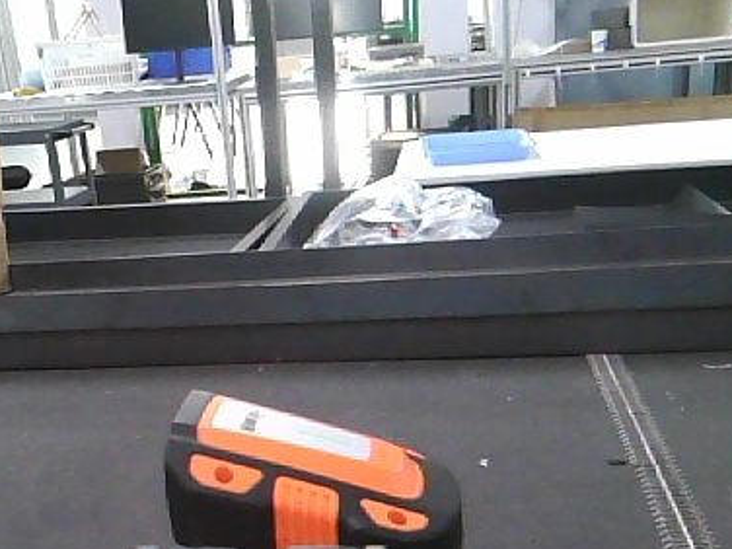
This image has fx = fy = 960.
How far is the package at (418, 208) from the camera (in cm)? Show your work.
True size ~ 26.5 cm
Endpoints: (332, 213), (491, 205)
Size in the image = sqrt((491 - 332)**2 + (213 - 205)**2) = 159 px
Distance = focal length * true size / size in the image = 960 * 26.5 / 159 = 160.0 cm
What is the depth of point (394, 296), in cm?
85.6
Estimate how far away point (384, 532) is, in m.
0.30
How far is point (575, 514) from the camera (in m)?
0.59
